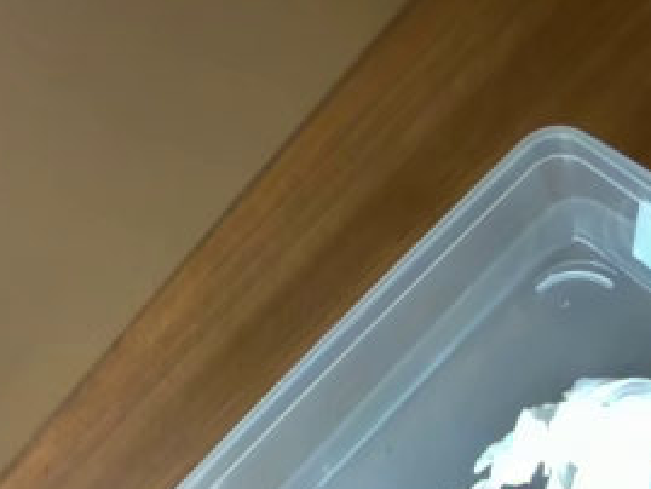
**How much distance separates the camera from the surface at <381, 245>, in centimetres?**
46 cm

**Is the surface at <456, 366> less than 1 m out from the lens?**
Yes

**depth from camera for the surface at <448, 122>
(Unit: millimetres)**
473 mm

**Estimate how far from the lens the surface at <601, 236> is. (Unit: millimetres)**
390 mm

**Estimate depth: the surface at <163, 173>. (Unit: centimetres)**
44 cm

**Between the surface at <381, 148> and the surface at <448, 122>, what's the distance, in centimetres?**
4 cm

